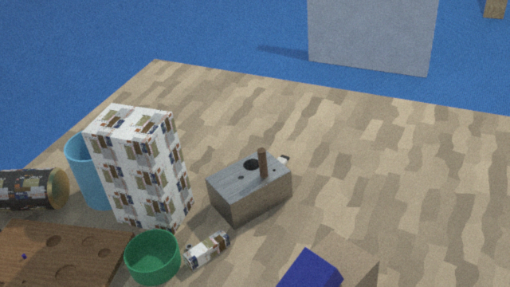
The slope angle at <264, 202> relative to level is 90 degrees.
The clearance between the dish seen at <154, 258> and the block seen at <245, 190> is 8.2 cm.
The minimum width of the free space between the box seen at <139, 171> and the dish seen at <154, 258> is 1.6 cm.
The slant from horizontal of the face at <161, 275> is 88 degrees.
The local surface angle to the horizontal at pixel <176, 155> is 90 degrees.
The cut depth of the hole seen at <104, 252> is 0.5 cm.
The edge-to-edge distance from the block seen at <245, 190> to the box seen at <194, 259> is 2.1 cm.
